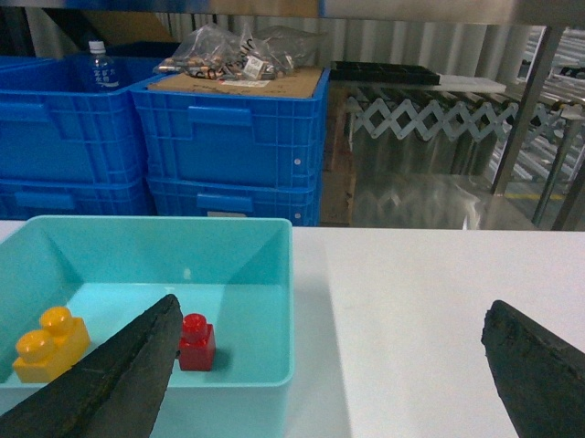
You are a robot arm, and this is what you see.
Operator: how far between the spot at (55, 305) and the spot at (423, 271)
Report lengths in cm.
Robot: 48.5 cm
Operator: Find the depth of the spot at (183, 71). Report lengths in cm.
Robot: 76.4 cm
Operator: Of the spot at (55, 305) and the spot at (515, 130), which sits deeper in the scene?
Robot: the spot at (515, 130)
